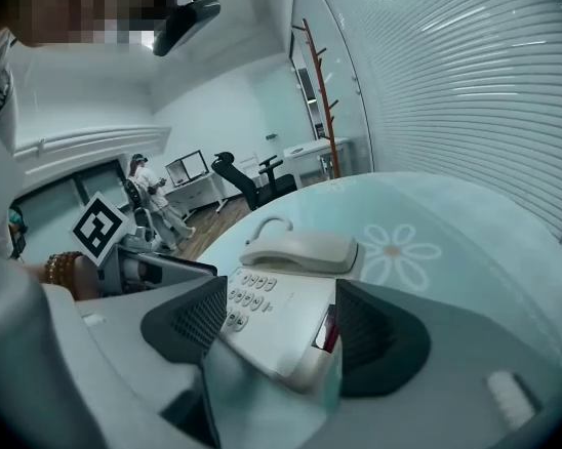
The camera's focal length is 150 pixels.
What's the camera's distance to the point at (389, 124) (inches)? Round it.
Its depth is about 24 in.

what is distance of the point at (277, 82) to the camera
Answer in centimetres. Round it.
Looks like 193 cm.

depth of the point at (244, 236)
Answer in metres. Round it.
Maybe 0.44 m.

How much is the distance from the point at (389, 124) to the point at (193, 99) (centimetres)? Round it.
Around 314 cm.

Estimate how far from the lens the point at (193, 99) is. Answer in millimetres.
Looks like 2079 mm.

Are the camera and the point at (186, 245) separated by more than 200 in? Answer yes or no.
no

